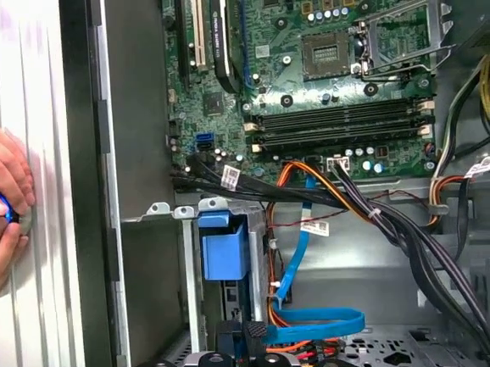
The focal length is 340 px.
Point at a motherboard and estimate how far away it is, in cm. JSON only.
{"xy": [321, 82], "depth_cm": 31.5}
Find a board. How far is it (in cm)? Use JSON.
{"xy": [203, 109], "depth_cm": 34.2}
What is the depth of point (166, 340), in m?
0.303
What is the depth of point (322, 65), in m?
0.312
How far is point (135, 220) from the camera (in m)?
0.211
